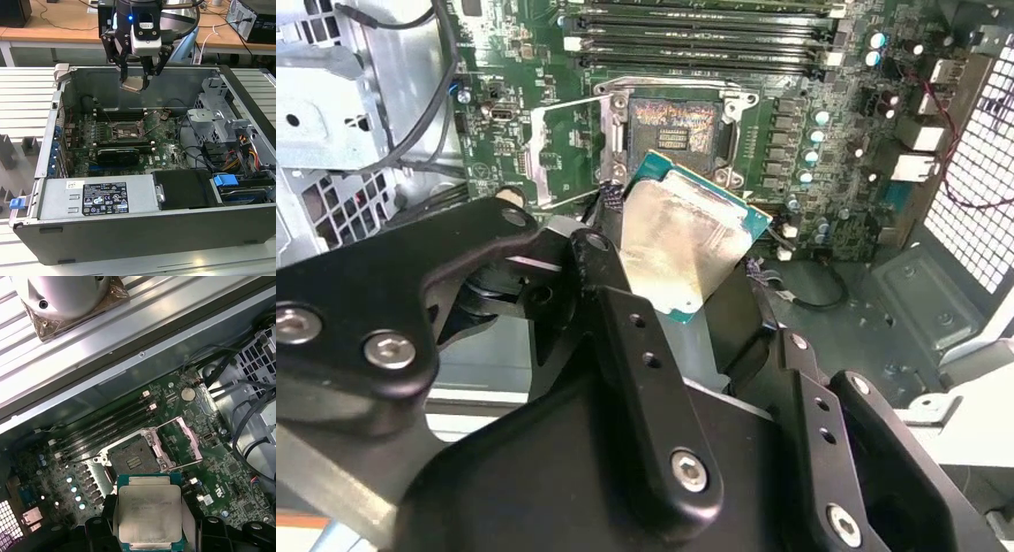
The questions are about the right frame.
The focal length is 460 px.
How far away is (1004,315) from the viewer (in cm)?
21.4

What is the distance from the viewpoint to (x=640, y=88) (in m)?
0.282

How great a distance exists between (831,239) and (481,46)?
27.2 cm

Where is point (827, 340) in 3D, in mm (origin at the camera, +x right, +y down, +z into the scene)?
(117, 42, 288)

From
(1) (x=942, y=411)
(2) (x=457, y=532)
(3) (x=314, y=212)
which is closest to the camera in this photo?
(2) (x=457, y=532)

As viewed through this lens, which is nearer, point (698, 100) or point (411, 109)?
point (698, 100)

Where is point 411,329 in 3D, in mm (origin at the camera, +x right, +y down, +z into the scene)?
(-34, 8, 67)

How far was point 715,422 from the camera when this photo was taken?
0.080 metres

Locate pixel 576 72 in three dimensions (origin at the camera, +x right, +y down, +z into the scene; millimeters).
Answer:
(-41, -123, 279)

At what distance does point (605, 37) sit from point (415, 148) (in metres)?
0.160

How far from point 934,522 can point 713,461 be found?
0.157ft

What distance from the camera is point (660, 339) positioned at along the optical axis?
0.085 metres

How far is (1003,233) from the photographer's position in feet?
0.743

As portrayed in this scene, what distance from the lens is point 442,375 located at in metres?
0.239

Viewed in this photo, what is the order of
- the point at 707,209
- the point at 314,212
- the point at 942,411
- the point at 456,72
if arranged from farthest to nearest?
the point at 456,72
the point at 314,212
the point at 942,411
the point at 707,209

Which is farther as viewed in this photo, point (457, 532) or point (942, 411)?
point (942, 411)

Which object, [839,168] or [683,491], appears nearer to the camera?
[683,491]

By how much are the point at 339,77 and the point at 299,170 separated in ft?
0.229

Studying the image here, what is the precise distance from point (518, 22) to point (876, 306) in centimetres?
27.9

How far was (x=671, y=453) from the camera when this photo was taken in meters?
0.064

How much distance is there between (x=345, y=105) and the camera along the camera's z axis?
213 millimetres

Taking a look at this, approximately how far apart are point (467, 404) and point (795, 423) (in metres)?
0.194

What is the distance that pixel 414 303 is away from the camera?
7.1 centimetres
